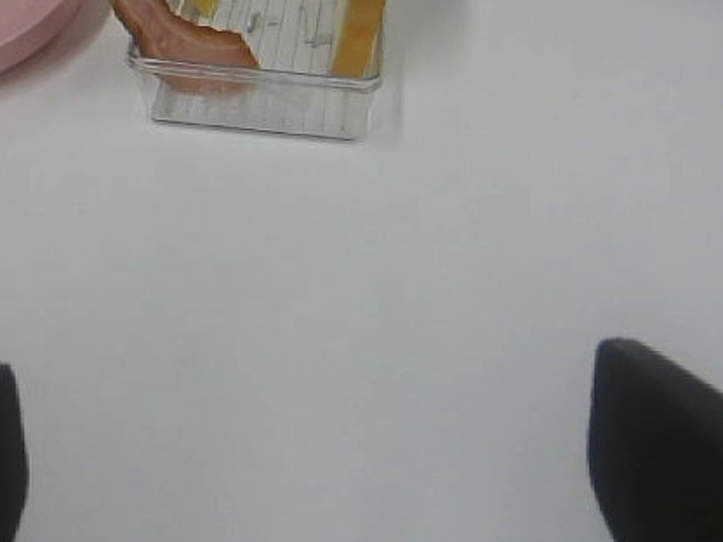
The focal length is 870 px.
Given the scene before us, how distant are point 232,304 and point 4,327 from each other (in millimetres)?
103

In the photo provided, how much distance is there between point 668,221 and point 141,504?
11.54 inches

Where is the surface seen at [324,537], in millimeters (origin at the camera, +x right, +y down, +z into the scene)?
(-15, 103, 353)

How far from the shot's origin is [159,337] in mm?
394

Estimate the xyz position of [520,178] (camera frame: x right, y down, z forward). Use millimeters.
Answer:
(85, -50, 470)

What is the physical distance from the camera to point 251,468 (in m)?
0.365

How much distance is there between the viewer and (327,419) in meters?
0.381

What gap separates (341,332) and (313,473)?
6.7cm

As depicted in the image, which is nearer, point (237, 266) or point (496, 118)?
point (237, 266)

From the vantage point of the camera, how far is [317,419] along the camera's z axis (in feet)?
1.247

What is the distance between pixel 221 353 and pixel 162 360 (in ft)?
0.087

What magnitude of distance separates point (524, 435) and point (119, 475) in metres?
0.170

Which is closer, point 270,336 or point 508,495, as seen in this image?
point 508,495

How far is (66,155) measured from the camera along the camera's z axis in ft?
1.475

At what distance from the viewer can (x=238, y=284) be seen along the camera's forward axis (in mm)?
415

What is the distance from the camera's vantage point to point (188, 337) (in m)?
0.396

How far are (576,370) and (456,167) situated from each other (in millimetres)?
126

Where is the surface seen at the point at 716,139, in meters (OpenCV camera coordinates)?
(0.197, -0.074, 0.499)

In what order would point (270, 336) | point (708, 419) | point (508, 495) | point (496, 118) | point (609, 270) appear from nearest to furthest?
point (708, 419) → point (508, 495) → point (270, 336) → point (609, 270) → point (496, 118)

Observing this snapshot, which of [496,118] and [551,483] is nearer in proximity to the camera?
[551,483]

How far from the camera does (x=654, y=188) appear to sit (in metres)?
0.474

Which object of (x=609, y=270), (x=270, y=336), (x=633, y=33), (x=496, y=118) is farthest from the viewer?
(x=633, y=33)

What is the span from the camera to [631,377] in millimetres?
111
